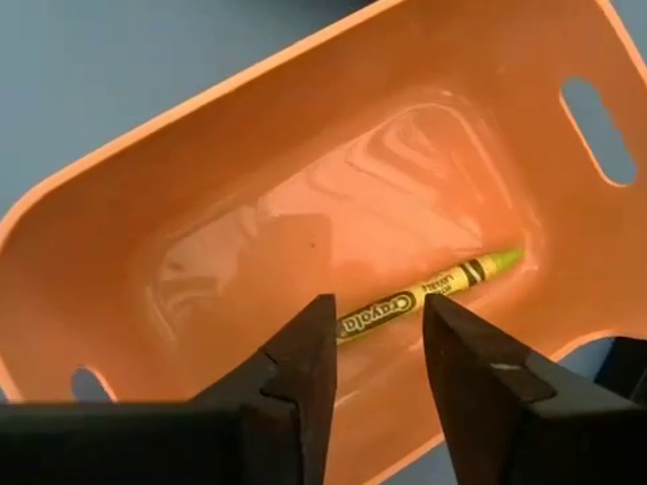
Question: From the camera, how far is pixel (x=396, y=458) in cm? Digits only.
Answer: 12.1

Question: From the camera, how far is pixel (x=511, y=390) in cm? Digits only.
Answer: 6.1

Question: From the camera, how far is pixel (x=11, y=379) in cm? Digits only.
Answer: 8.7

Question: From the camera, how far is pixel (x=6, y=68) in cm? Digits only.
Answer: 14.3

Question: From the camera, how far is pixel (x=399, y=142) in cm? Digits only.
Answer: 15.4

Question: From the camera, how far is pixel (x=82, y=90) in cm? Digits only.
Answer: 14.5

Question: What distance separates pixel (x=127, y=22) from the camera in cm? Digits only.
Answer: 14.6

